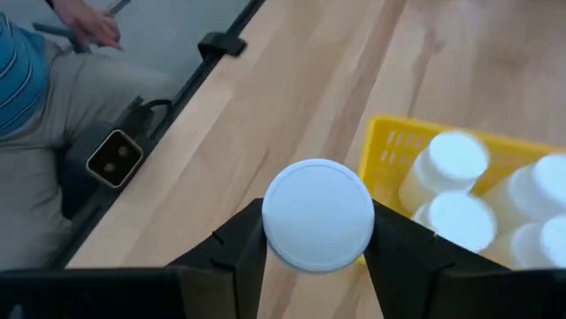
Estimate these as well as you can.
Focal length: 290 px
Question: Say which is more distant from the camera: the point at 214,302 or the point at 494,209.
Answer: The point at 494,209.

Question: please estimate depth for the point at 498,176
(Unit: inches)
Answer: 8.5in.

Question: Under 6in from the camera, the point at 478,60?
Answer: No.

